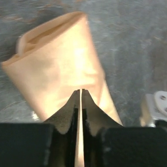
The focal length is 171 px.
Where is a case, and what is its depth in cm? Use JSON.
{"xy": [59, 64], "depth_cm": 15.7}
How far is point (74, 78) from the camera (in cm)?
17.3
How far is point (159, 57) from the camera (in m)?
0.30
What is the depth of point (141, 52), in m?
0.27
